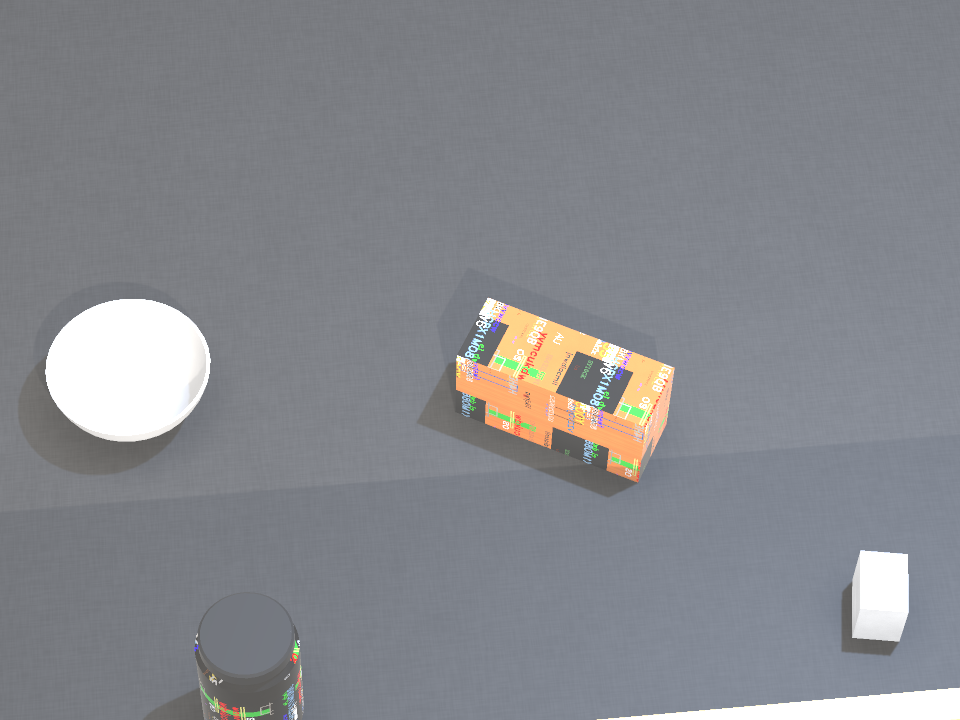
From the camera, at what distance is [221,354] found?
2.343 m

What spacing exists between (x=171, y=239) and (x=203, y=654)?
1.622ft

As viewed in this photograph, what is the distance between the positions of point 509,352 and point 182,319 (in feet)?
0.921

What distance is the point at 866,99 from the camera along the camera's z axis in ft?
8.246

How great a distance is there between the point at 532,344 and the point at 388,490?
170 millimetres

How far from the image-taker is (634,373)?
7.336 feet

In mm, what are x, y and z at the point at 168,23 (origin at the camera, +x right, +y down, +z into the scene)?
(-288, -311, 2545)

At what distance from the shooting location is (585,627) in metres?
2.205

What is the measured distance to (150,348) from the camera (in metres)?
2.330

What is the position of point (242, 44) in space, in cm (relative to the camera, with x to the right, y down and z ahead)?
(-21.9, -29.0, 253.3)

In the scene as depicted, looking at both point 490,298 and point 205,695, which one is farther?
point 490,298

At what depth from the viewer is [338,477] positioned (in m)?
2.278

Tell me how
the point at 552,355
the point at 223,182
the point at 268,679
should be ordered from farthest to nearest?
the point at 223,182, the point at 552,355, the point at 268,679

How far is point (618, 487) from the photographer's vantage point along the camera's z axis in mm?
2278

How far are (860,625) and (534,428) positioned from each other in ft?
1.033

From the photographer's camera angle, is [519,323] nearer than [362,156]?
Yes

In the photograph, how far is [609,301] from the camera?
7.816 feet

